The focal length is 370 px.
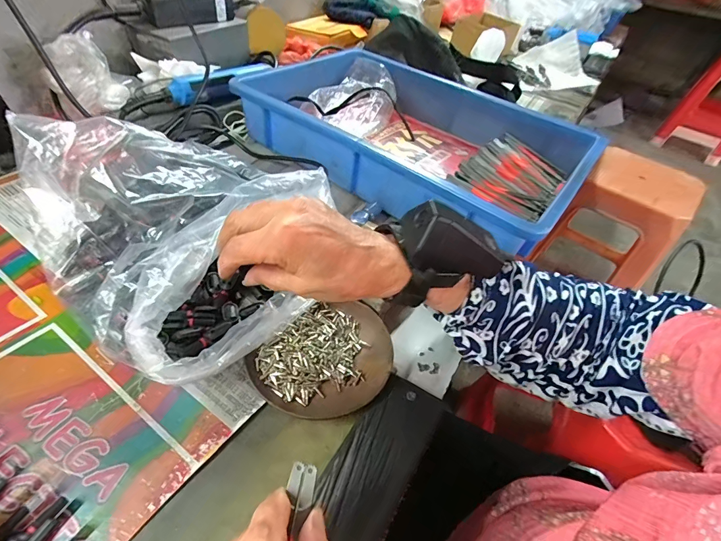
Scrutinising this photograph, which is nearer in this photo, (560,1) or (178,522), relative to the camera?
(178,522)

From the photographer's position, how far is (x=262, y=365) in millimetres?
274

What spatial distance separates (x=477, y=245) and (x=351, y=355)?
13.3cm

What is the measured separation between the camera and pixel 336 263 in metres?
0.236

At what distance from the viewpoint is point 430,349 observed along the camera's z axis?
323 millimetres

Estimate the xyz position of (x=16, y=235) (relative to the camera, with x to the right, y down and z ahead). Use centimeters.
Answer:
(-34.0, -3.4, 34.6)

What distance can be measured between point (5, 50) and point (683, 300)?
28.99 inches

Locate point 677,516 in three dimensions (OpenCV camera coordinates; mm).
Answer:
(167, 130, 196)

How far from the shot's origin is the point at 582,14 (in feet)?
4.226

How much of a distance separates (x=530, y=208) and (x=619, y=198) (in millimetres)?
689

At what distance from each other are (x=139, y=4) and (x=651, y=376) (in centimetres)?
71.6

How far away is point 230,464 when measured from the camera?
9.19 inches

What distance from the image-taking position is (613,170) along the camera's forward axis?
1019 millimetres

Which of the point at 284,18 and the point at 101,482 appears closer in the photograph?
the point at 101,482

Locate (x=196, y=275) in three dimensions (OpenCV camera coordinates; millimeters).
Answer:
(-131, 4, 285)

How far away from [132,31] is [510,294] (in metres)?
0.627

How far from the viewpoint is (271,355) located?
10.93 inches

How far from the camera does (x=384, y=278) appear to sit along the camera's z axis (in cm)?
24.6

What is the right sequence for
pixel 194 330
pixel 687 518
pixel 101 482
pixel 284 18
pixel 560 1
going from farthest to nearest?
pixel 560 1, pixel 284 18, pixel 194 330, pixel 101 482, pixel 687 518

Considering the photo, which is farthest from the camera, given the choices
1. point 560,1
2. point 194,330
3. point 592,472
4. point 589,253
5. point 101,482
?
point 589,253

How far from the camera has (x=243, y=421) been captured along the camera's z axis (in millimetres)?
251

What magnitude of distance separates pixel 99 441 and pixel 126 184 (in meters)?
0.204
